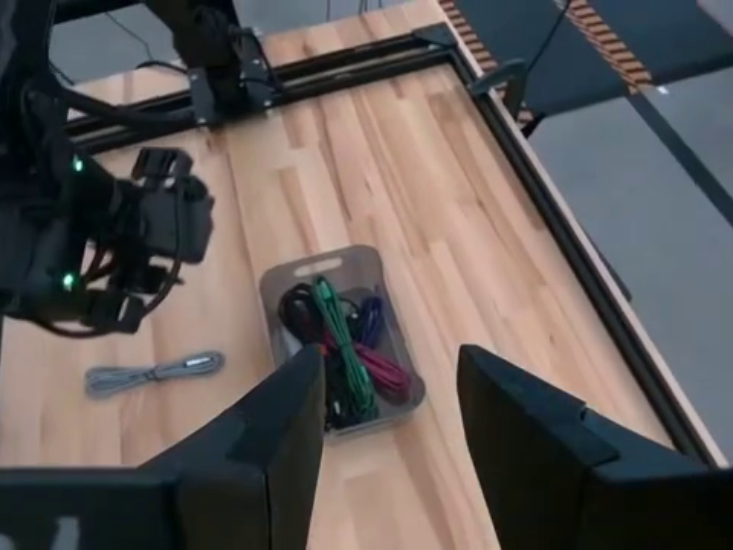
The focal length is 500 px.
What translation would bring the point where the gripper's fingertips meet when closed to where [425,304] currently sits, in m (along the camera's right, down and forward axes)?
(0.065, 0.018, 0.508)

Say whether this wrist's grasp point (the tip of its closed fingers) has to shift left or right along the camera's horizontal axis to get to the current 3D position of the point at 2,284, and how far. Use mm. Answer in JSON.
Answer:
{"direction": "left", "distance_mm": 232}

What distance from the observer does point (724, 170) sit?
1.778 metres

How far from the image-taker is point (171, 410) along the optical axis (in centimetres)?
56.4

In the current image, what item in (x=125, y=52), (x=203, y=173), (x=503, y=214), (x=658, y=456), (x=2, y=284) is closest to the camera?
(x=658, y=456)

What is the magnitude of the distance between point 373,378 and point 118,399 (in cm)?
30.5

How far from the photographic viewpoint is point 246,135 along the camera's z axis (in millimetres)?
778

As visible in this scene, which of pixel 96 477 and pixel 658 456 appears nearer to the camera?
pixel 96 477

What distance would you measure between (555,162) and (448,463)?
1563 mm

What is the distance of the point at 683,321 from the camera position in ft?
4.943

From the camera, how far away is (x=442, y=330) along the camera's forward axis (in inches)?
23.61

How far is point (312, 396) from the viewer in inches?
3.18

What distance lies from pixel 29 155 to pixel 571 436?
33.5 centimetres

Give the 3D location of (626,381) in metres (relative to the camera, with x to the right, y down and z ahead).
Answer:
(0.290, 0.118, 0.559)

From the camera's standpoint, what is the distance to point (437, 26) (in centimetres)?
85.4

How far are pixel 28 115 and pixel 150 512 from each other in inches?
13.04

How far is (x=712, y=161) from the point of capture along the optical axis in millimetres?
1800

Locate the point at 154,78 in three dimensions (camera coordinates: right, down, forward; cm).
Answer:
(-36.9, -34.2, 85.0)

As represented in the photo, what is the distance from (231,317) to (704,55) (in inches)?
92.19

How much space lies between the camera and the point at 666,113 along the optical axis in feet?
6.314

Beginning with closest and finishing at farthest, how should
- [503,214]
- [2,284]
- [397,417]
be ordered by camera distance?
[2,284] → [397,417] → [503,214]

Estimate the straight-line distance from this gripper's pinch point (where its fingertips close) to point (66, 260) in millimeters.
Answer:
301

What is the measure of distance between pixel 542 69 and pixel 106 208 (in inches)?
82.55

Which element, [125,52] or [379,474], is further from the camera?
[125,52]

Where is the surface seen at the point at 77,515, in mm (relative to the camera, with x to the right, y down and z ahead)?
(-21, 17, 35)

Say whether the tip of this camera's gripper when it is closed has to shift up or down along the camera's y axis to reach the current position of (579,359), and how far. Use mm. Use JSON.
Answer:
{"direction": "down", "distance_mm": 78}

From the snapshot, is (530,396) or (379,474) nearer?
(530,396)
